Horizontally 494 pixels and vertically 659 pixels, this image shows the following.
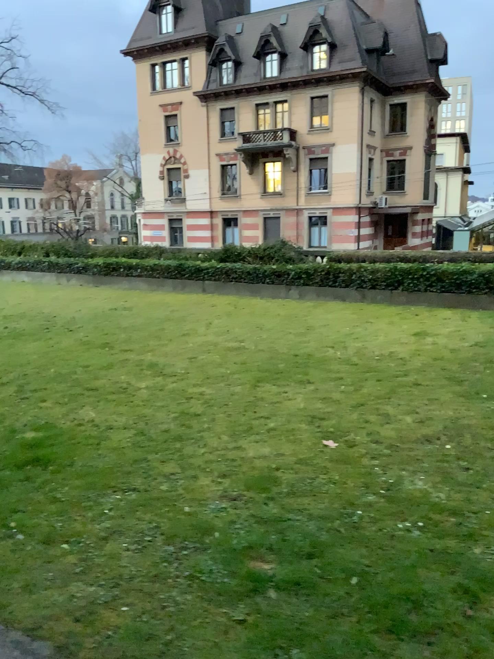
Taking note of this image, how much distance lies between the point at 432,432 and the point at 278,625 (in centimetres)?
214

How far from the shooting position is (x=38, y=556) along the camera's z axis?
254cm

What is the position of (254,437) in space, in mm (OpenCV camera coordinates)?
(62, 811, 3852)

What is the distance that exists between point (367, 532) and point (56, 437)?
7.56ft

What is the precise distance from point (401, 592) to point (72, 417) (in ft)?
9.41

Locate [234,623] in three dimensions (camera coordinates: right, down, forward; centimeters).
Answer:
(-5, 115, 209)

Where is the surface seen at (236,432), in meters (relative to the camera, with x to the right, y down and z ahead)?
(-0.07, 0.79, 3.95)

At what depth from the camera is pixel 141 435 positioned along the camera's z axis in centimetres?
393

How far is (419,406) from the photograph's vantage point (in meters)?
4.33

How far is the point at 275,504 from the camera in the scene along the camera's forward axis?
116 inches

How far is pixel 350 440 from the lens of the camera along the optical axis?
3742mm

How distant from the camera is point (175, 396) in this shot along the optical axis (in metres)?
4.70

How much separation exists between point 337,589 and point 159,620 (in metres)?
0.72

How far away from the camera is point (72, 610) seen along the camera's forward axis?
2174 mm

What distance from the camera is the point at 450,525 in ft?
8.87

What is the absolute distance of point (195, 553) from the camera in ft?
8.34
